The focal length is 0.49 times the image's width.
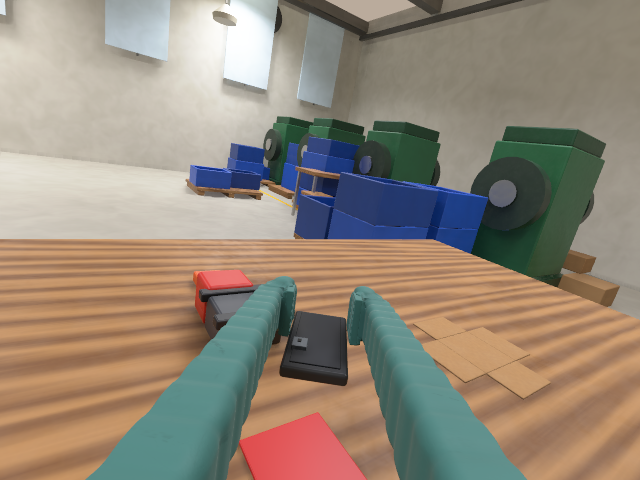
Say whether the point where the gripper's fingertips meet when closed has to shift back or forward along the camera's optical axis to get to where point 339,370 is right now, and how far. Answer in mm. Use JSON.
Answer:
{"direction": "back", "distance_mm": 61}

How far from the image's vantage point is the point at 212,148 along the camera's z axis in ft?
26.487

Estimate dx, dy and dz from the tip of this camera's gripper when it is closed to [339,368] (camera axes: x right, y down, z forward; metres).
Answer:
(0.013, 0.031, -0.061)

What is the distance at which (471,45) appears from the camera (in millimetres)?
6649

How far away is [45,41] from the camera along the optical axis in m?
5.925

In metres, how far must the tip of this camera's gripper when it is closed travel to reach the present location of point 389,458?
0.196

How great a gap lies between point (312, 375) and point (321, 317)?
78 mm

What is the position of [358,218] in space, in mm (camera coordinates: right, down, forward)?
(335, -187, 2825)

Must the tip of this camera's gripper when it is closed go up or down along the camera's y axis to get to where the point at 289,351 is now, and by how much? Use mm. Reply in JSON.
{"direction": "down", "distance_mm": 23}

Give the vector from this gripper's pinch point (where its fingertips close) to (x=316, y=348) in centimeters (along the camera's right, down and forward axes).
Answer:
(-0.4, 2.3, -4.1)

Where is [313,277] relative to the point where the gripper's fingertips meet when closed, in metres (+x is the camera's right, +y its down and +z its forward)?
(-0.018, 0.031, 0.511)

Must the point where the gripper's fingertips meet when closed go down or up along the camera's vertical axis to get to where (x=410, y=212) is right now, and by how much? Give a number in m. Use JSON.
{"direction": "up", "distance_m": 0.303}

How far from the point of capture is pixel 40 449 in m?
0.294

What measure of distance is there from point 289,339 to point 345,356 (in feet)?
0.156

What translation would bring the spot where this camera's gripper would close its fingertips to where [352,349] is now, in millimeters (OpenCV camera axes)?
(52, 118, 240)

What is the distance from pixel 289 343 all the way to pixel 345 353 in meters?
0.045

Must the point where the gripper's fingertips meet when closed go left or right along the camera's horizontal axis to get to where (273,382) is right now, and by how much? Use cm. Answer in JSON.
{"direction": "left", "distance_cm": 6.3}

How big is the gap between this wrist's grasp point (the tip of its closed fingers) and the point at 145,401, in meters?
0.240

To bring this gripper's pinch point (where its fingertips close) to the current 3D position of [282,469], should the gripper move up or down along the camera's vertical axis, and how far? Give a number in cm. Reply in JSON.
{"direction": "down", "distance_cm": 15.9}

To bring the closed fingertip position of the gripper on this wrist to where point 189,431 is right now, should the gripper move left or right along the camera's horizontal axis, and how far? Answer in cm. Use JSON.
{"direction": "left", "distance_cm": 3.4}
